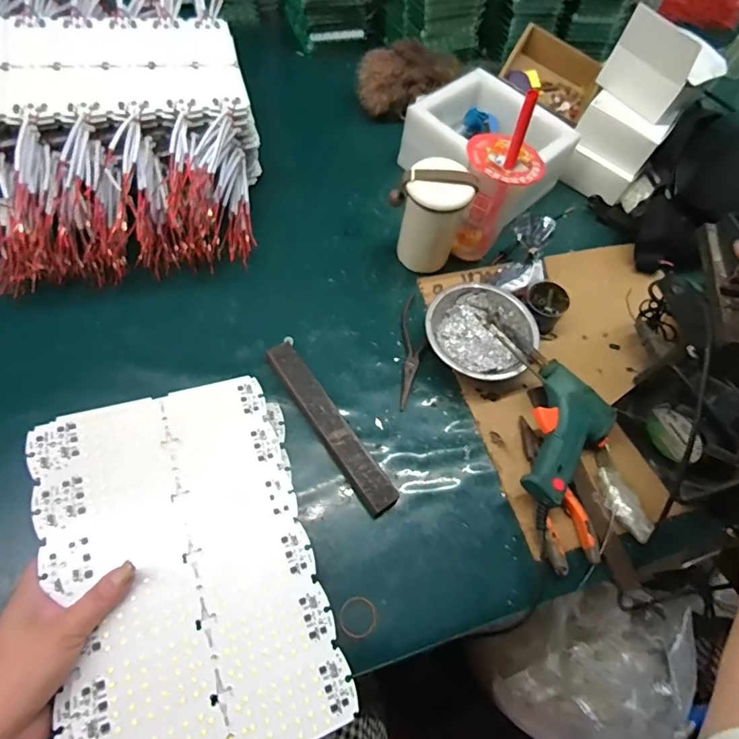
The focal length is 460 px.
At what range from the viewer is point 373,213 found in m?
0.65

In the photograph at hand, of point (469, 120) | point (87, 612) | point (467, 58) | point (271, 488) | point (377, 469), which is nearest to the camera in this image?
point (87, 612)

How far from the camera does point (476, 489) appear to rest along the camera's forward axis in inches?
18.63

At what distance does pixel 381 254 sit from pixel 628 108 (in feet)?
1.34

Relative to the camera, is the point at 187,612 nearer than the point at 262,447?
Yes

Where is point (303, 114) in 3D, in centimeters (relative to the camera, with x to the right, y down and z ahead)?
(-11.3, -43.3, 78.3)

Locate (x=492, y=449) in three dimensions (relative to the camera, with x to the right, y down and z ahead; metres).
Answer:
(0.133, 0.086, 0.498)

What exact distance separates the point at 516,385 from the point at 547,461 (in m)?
0.11

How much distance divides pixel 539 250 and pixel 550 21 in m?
0.52

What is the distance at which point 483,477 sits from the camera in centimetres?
48.1

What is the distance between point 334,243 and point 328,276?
0.06m

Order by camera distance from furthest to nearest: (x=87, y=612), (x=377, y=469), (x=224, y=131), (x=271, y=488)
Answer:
1. (x=224, y=131)
2. (x=377, y=469)
3. (x=271, y=488)
4. (x=87, y=612)

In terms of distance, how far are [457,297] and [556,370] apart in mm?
142

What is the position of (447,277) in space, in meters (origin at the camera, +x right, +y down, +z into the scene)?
(0.103, -0.121, 0.608)

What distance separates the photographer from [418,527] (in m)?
0.45

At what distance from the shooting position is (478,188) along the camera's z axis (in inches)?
20.18

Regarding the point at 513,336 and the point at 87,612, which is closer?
the point at 87,612

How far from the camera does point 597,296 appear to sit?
612 millimetres

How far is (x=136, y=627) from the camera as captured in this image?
0.34 m

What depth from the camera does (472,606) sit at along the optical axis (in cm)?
42.2

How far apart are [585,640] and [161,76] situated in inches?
35.29

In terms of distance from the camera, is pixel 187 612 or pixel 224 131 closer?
pixel 187 612

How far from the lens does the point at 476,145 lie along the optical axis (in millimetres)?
520
